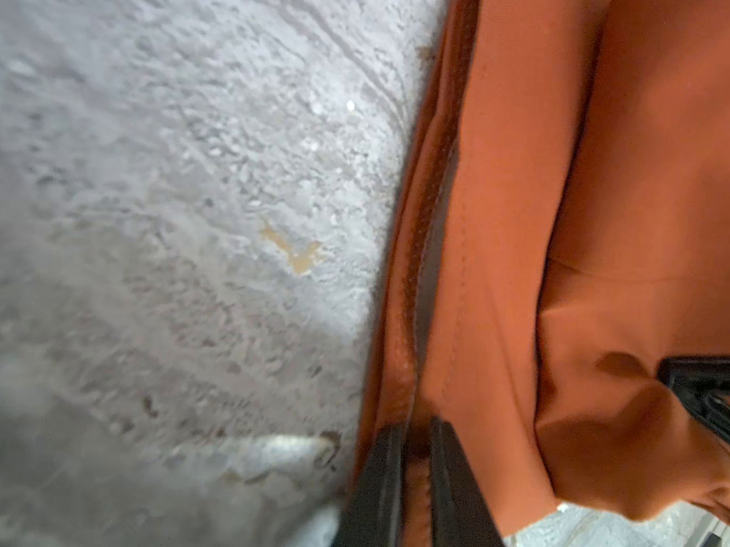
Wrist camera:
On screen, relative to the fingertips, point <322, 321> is higher.
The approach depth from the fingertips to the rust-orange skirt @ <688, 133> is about 4.5 cm.
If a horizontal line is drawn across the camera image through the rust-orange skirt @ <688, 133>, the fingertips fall below it.
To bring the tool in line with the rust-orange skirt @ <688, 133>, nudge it right.
